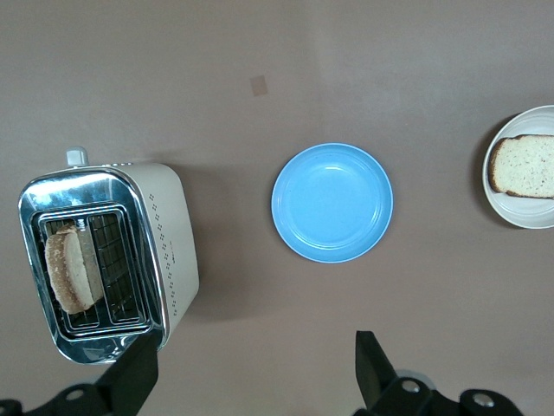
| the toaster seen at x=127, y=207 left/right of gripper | left |
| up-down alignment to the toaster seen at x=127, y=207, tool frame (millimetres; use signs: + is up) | 47 |
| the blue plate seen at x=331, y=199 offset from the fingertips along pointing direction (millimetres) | 406 |
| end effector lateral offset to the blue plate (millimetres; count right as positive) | 97 |
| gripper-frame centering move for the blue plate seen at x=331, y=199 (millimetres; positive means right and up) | (97, 47) |
